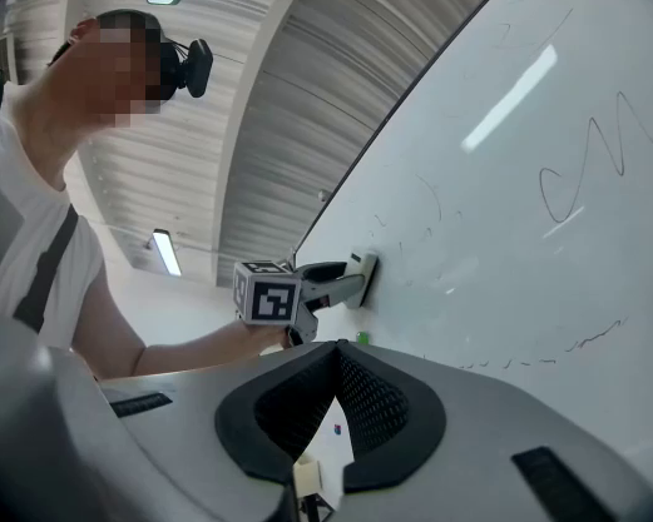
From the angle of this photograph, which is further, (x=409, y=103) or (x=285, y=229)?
(x=285, y=229)

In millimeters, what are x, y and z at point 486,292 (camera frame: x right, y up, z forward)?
(172, -38, 165)

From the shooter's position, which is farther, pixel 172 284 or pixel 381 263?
pixel 172 284

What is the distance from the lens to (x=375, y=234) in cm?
36.4

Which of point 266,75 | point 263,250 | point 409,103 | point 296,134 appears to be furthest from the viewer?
point 263,250

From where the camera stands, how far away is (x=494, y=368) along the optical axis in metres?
0.141

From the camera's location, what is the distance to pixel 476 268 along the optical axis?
0.590 feet

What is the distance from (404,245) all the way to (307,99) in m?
1.611

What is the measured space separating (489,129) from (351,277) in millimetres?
299

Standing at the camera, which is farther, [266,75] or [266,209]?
[266,209]

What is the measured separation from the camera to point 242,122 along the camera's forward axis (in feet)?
4.344

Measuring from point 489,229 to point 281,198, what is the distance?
223.2cm

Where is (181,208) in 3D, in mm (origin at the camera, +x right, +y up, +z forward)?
(-1897, 640, 2074)

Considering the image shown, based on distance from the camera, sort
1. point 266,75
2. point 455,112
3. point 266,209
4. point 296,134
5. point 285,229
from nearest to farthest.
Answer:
point 455,112
point 266,75
point 296,134
point 266,209
point 285,229

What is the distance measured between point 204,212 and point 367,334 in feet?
8.552

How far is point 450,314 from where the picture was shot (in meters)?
0.202

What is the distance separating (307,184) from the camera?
200.9 cm

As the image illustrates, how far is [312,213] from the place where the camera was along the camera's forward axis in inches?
95.49

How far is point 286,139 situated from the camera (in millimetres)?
1525

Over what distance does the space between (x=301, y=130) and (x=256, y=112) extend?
0.427m

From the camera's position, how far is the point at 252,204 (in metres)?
2.193

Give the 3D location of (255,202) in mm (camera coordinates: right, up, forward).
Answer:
(-873, 701, 2155)

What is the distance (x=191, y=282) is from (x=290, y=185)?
303.4 cm
